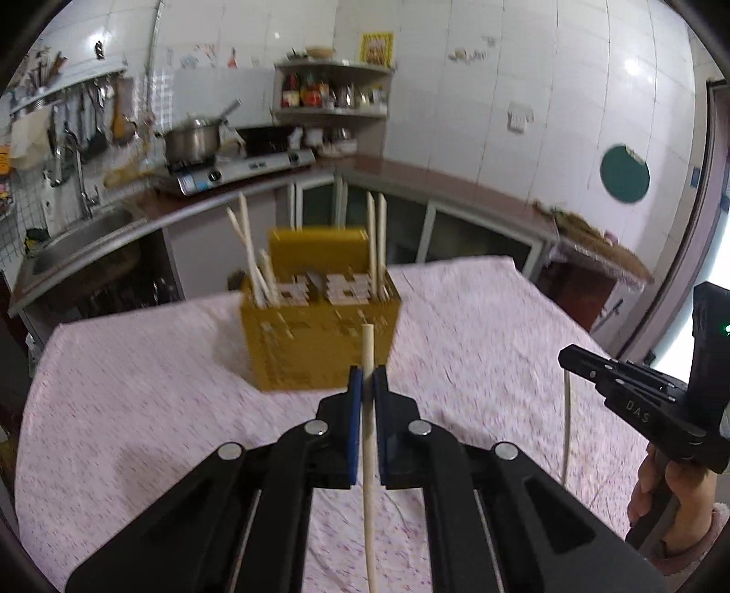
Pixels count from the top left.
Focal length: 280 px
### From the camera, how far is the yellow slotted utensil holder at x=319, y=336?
approx. 0.268 meters

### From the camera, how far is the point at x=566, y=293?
approx. 1.145 meters

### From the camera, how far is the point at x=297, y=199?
approx. 1.201 meters

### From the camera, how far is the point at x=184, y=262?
approx. 0.871 meters

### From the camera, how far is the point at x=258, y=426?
approx. 0.267 meters

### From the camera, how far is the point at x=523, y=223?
approx. 0.988 meters

